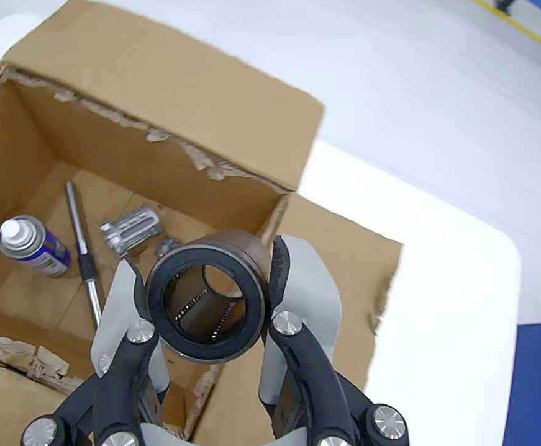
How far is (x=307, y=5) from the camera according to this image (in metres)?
1.736

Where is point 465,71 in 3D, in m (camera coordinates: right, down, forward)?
(1.169, -0.909, 1.930)

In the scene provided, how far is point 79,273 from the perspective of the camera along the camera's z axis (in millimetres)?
338

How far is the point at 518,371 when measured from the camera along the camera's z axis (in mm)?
765

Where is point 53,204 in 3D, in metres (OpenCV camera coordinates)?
(-0.278, -0.023, 0.357)

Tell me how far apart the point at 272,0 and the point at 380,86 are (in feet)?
2.391

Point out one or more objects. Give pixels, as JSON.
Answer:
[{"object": "black ring bearing", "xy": [203, 352]}]

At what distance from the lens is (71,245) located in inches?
13.64

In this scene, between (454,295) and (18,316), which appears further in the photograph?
(454,295)

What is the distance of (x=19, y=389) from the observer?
171 mm

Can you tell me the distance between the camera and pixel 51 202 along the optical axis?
356 millimetres

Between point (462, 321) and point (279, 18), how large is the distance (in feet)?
5.561

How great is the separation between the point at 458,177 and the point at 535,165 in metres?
0.652

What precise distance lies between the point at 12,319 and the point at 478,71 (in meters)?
2.528

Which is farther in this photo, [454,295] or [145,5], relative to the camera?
[145,5]

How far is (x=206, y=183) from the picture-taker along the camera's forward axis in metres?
0.317

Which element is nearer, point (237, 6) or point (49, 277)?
point (49, 277)

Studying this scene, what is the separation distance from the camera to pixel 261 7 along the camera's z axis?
1.630 metres
